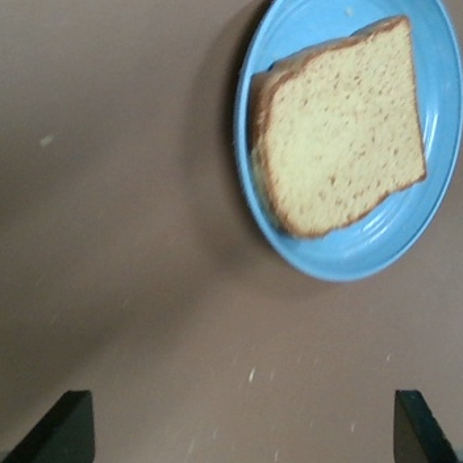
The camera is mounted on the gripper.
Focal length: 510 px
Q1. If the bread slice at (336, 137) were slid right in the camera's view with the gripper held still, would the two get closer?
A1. No.

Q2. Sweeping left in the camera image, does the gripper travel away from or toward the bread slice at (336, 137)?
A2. Away from.

